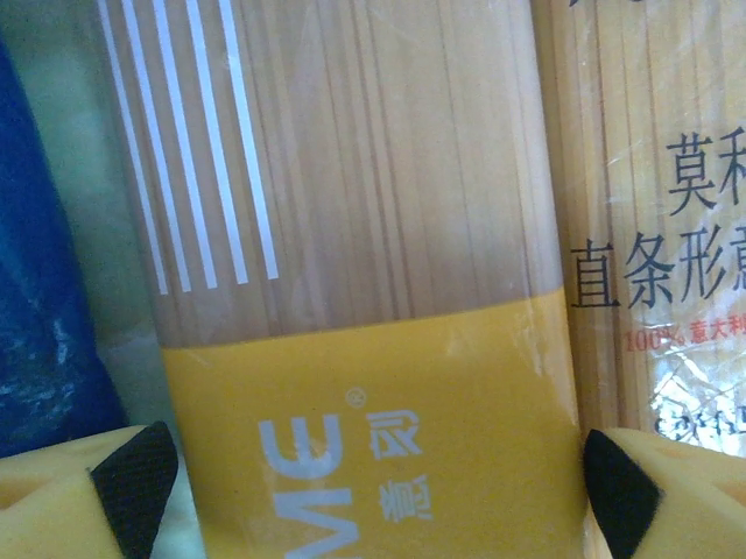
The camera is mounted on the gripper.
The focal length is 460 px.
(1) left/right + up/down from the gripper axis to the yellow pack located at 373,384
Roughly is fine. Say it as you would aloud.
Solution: Zero centimetres left and two centimetres up.
